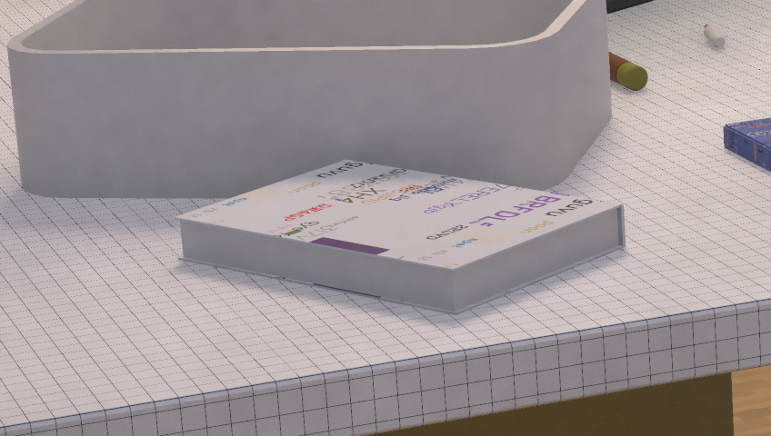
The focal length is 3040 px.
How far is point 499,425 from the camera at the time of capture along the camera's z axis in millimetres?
2486

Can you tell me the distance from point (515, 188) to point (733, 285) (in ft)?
0.466

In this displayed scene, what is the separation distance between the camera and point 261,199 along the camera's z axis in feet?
4.679

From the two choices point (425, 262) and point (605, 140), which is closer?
point (425, 262)

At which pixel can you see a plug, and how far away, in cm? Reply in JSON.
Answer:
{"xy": [714, 35], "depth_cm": 176.1}

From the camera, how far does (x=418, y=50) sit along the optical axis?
1.467m

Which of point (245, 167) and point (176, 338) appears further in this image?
point (245, 167)

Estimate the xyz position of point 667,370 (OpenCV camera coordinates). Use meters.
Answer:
(0.119, 0.064, 1.282)

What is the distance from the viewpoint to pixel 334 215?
138.9 cm

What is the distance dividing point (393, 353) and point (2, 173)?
0.406 metres

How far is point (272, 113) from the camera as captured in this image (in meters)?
1.494

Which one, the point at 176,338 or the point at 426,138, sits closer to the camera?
the point at 176,338

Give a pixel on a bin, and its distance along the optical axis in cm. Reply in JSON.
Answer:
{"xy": [304, 93], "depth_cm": 148.7}

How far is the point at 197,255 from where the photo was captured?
1.404 metres

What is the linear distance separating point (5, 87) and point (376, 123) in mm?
383

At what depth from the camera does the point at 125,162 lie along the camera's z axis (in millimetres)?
1521

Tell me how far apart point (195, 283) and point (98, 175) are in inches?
6.83

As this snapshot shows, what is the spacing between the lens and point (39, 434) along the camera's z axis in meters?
1.202

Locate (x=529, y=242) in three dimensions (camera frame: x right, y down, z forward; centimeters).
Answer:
(6.3, 1.1, 133.2)
